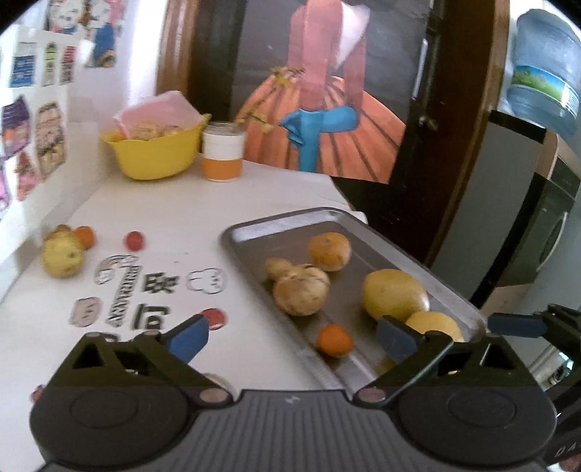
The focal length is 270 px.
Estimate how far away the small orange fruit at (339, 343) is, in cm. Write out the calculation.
Physical size ~ 3.0 cm
Opposite edges: (318, 333), (352, 350)
Size in pixels = sqrt((352 - 318)**2 + (350 - 333)**2) = 38 px
Distance from the camera = focal length * physical size / size in pixels = 270 * 3.0 / 38 = 21.3 cm
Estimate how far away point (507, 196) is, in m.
0.560
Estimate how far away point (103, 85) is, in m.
0.342
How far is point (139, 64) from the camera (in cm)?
42.8
